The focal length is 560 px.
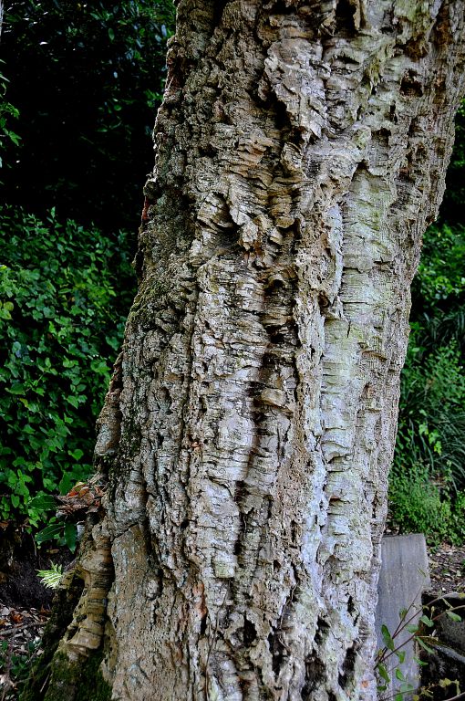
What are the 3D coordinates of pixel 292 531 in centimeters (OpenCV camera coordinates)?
(16, 48, 150)

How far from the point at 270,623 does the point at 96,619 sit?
515 millimetres

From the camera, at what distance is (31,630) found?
124 inches

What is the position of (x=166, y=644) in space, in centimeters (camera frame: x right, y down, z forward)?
(-17, 76, 144)

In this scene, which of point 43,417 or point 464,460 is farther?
point 464,460

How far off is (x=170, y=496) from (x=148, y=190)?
100 centimetres

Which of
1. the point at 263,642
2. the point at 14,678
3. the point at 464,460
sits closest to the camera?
the point at 263,642

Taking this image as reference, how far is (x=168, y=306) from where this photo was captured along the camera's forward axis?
1.63 metres

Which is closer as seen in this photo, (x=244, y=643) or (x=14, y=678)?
(x=244, y=643)

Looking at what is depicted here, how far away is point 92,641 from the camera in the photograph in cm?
158

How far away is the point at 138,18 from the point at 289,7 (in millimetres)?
3409

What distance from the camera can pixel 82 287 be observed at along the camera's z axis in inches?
155

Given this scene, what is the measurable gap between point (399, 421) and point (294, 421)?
186 inches

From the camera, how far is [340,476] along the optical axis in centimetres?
164

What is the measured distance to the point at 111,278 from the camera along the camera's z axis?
14.3 ft

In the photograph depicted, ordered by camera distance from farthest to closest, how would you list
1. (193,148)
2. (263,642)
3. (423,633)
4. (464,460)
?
1. (464,460)
2. (423,633)
3. (193,148)
4. (263,642)

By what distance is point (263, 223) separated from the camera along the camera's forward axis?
1.57 meters

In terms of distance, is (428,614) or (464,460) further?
(464,460)

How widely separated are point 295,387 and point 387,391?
442 mm

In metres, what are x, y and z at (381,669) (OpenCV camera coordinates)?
(0.47, 1.00, 1.75)

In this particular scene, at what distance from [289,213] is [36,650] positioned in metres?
1.79

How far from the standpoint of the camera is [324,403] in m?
1.62

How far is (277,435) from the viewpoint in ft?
4.98
